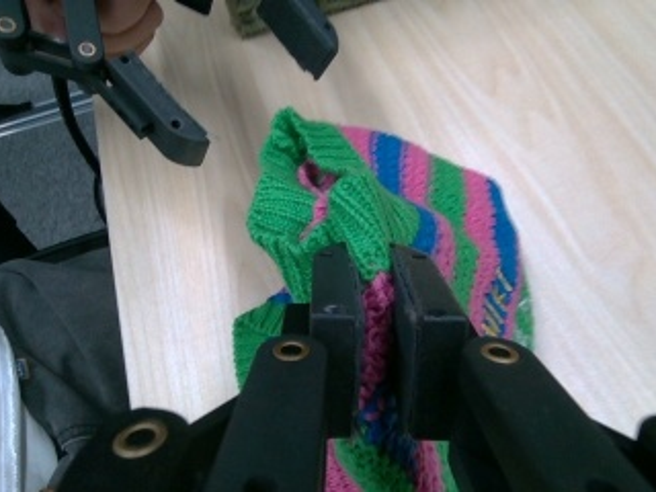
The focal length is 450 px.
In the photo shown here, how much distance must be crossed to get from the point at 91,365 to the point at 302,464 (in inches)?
12.47

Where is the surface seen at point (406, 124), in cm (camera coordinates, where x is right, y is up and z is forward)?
(4.6, 7.2, 26.2)

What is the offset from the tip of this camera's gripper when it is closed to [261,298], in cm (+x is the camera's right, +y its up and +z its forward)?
(-4.1, -2.0, 11.1)

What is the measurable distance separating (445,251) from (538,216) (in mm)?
90

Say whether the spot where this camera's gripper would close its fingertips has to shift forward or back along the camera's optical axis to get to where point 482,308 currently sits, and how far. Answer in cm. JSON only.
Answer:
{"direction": "forward", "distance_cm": 7.0}

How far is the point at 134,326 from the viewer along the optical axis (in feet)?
0.729

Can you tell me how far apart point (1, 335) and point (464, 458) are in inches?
13.39

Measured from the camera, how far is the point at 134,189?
25.9 cm

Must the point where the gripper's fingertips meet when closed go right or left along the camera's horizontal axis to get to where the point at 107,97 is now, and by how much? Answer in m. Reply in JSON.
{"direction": "left", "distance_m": 0.087}

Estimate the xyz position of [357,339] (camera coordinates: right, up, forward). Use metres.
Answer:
(0.005, -0.016, 0.076)

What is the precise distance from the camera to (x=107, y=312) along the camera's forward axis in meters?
0.327

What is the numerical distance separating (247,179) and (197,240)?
45mm

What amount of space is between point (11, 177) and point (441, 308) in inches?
52.04

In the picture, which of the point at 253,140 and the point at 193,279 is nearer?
the point at 193,279

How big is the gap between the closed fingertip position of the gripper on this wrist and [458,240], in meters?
0.078

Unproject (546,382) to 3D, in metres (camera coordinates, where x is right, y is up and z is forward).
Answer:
(0.030, -0.019, 0.062)

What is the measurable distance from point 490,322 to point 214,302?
0.429 ft

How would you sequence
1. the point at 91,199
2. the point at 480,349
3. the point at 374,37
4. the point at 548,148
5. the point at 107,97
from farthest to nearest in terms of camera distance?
the point at 91,199, the point at 374,37, the point at 548,148, the point at 107,97, the point at 480,349

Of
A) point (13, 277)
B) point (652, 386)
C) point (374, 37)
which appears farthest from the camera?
point (13, 277)

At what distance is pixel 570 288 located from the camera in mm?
211

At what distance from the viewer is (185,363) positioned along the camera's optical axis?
21.2 centimetres

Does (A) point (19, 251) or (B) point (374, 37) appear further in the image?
(A) point (19, 251)

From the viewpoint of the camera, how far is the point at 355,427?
0.276ft

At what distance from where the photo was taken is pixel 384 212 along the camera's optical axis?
12.0 cm

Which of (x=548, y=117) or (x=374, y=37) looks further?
(x=374, y=37)

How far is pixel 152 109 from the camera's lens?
0.150 m

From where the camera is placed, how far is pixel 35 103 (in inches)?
46.04
